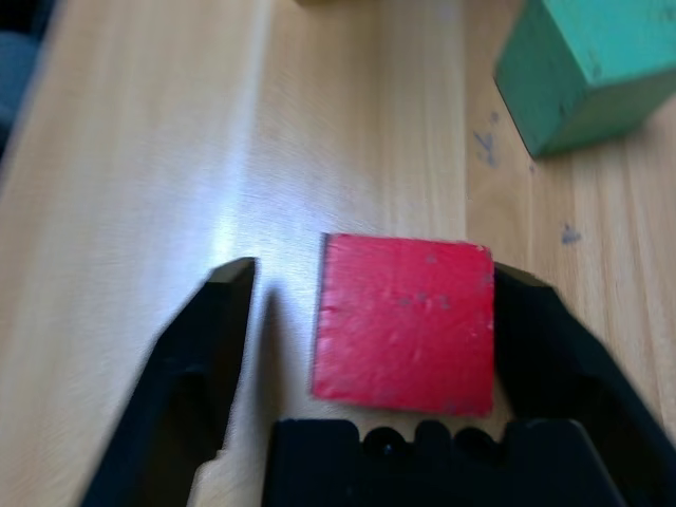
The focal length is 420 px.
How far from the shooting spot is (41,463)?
124 millimetres

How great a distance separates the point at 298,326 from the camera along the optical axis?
135 mm

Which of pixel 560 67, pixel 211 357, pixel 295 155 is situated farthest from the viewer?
pixel 295 155

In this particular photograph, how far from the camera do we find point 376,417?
0.126m

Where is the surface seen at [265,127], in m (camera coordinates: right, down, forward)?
(-0.025, -0.048, 0.159)

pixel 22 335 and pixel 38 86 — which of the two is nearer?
pixel 22 335

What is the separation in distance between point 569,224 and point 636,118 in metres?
0.044

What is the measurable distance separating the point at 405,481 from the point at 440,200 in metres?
0.108

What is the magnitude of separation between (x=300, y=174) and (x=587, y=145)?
0.347ft

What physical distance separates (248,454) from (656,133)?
0.181 m

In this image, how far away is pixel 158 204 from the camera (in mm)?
150

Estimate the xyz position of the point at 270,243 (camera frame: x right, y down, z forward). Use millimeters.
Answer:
(-21, -4, 144)

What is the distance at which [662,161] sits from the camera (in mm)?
148

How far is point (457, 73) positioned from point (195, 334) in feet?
0.462

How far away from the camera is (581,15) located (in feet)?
0.406

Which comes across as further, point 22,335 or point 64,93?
point 64,93

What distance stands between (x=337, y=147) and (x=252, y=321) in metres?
0.070

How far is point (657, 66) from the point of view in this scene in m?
0.118

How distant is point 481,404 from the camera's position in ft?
0.314

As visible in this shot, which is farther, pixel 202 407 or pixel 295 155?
pixel 295 155

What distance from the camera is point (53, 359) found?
0.134 metres

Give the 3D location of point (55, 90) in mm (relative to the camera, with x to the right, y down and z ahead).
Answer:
(-113, -67, 168)

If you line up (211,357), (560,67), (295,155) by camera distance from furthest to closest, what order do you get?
(295,155) > (560,67) > (211,357)
